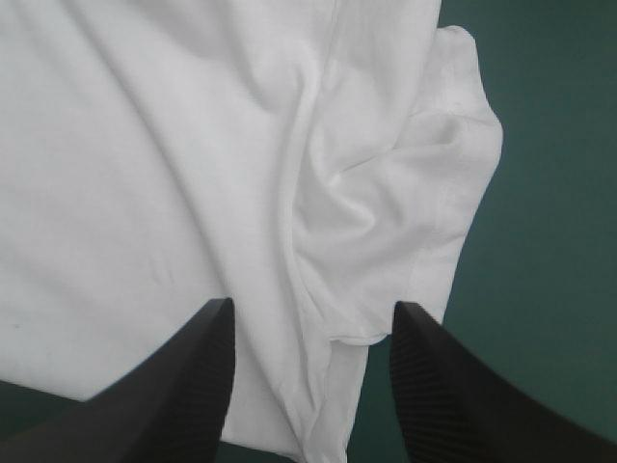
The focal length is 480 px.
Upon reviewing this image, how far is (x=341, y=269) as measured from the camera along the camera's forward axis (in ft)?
0.850

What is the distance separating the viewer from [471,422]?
0.229ft

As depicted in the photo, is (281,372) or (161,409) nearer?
(161,409)

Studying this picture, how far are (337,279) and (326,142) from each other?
7.6 centimetres

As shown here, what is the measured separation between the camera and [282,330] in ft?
0.833

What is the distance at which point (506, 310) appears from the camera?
9.92 inches

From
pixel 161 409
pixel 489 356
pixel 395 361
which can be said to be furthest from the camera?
pixel 489 356

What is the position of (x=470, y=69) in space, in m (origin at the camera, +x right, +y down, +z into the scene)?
(0.089, -0.076, 0.262)

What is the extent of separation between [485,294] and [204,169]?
0.166m

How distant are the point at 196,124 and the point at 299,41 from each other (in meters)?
0.074

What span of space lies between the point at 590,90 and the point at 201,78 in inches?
8.33

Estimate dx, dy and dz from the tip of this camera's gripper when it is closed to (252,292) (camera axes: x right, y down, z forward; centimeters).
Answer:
(-3.1, 1.3, 13.2)

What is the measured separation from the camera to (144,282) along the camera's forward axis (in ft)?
0.865

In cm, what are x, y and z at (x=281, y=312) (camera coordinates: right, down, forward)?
(-1.4, 5.5, 25.5)

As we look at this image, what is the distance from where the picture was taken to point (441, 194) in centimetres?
25.8

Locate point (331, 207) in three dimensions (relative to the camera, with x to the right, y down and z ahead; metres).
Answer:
(0.013, -0.001, 0.261)

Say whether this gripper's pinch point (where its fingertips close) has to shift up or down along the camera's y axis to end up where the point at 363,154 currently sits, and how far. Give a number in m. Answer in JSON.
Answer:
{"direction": "up", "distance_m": 0.062}

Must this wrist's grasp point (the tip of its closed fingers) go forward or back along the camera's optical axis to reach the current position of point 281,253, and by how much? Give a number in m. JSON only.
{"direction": "forward", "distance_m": 0.138}

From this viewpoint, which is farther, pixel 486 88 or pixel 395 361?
pixel 486 88

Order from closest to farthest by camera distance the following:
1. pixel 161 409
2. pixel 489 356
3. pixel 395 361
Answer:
pixel 161 409
pixel 395 361
pixel 489 356

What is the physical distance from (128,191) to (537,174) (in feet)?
0.733

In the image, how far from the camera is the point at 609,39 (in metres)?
0.258

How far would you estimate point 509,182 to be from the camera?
256 millimetres

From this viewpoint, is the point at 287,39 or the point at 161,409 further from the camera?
the point at 287,39

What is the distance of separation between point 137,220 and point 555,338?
0.232m

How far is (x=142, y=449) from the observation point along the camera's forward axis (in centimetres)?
6.1

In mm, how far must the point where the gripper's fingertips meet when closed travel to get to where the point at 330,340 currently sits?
127
